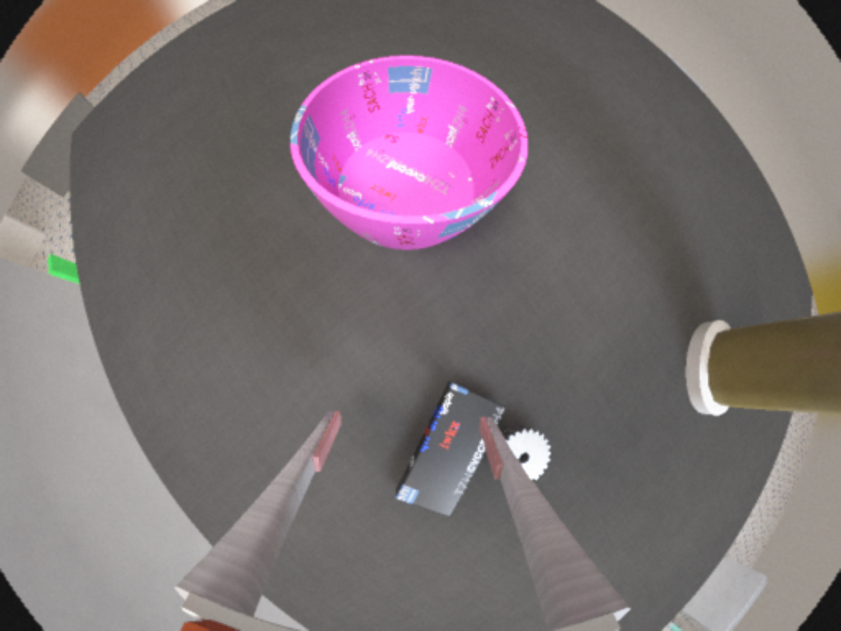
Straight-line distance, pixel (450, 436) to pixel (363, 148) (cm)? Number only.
20.4

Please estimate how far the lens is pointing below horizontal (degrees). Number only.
81

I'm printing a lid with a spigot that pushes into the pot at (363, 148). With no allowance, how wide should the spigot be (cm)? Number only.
11.9

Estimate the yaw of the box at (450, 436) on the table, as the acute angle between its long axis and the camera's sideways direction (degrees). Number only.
65

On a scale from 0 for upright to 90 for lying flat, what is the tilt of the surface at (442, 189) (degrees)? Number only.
90

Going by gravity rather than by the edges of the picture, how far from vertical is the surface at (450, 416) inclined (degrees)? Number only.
90

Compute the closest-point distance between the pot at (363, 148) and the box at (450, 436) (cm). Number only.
8.0

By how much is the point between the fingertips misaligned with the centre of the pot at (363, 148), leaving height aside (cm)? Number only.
15.1

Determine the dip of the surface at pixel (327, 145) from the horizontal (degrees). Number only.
78

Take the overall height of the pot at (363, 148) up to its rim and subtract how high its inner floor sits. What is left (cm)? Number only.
6.3

